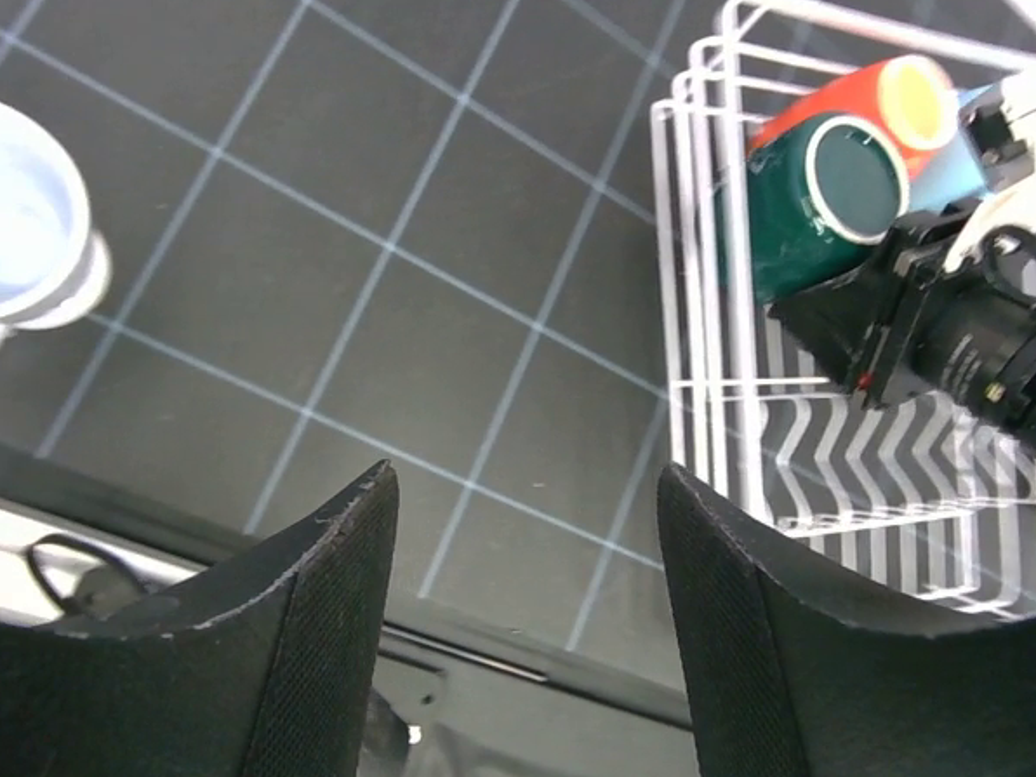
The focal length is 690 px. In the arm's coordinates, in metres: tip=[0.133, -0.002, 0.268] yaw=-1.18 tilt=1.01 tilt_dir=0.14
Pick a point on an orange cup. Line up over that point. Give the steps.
Orange cup: pixel (906, 94)
Spot straight below the gripper: (359, 471)
Gap right in the picture ≈ 0.292 m
Gap up in the picture ≈ 0.223 m
Picture right, in the arm's axes = (cos(yaw), sin(yaw)) = (cos(-1.18), sin(-1.18)) = (0.381, -0.925)
Picture up, in the arm's axes = (-sin(yaw), cos(yaw)) = (0.925, 0.381)
Move = gap right × picture right + gap up × picture up = 0.292 × (0.381, -0.925) + 0.223 × (0.925, 0.381) = (0.318, -0.185) m
Target = tip + move = (0.133, -0.002) + (0.318, -0.185) = (0.451, -0.187) m
Distance to move = √(0.318² + (-0.185)²) = 0.368 m
Lined up before the move (within 0.02 m)? 0.368 ≥ 0.02, so no
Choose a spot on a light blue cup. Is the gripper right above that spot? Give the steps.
Light blue cup: pixel (951, 176)
Spot straight below the gripper: (359, 471)
Gap right in the picture ≈ 0.366 m
Gap up in the picture ≈ 0.196 m
Picture right, in the arm's axes = (cos(yaw), sin(yaw)) = (cos(-1.18), sin(-1.18)) = (0.381, -0.925)
Picture up, in the arm's axes = (-sin(yaw), cos(yaw)) = (0.925, 0.381)
Move = gap right × picture right + gap up × picture up = 0.366 × (0.381, -0.925) + 0.196 × (0.925, 0.381) = (0.321, -0.264) m
Target = tip + move = (0.133, -0.002) + (0.321, -0.264) = (0.454, -0.266) m
Distance to move = √(0.321² + (-0.264)²) = 0.416 m
Lined up (within 0.02 m)? 0.416 ≥ 0.02, so no
